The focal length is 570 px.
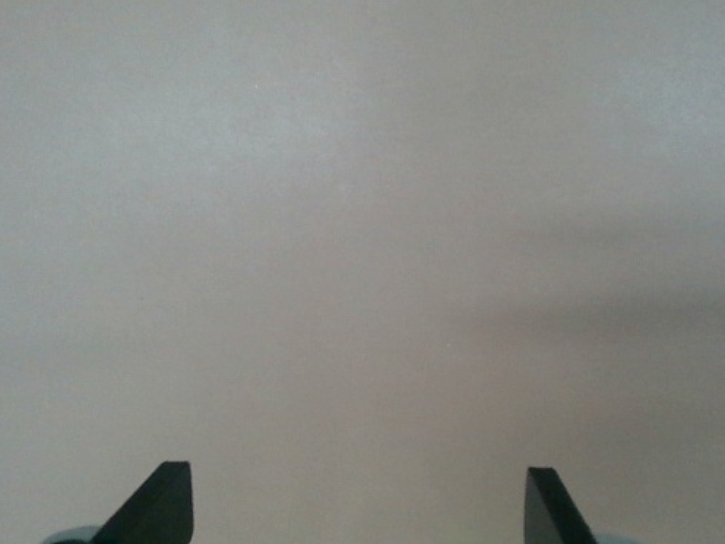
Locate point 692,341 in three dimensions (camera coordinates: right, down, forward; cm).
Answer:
(36.5, 7.7, 60.3)

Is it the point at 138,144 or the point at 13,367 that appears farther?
the point at 13,367

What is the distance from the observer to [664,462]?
0.63 metres

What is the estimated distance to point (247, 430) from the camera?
2.211 ft

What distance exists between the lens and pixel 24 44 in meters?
0.62

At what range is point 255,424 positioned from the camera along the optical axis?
0.67 metres

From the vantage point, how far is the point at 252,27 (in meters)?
0.59

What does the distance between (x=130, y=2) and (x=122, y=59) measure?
58 millimetres

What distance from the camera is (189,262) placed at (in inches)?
25.39

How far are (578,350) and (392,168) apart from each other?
287 millimetres

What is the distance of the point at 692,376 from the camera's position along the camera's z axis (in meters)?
0.61

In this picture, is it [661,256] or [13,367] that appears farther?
[13,367]

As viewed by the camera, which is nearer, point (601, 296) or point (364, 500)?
point (601, 296)

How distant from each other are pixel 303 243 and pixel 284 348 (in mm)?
124

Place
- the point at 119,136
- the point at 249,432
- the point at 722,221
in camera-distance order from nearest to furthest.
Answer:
the point at 722,221 < the point at 119,136 < the point at 249,432

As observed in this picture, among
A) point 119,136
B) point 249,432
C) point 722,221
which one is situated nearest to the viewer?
point 722,221

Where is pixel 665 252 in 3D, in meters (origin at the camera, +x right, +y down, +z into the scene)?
(0.326, -0.021, 0.589)

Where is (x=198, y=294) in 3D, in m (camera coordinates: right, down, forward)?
(-0.185, 0.026, 0.651)

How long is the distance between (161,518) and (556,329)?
1.799 feet

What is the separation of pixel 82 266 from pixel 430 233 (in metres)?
0.40

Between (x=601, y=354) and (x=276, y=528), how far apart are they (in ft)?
1.45

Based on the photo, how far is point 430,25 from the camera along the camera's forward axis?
0.57m

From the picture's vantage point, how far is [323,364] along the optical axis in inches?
25.59
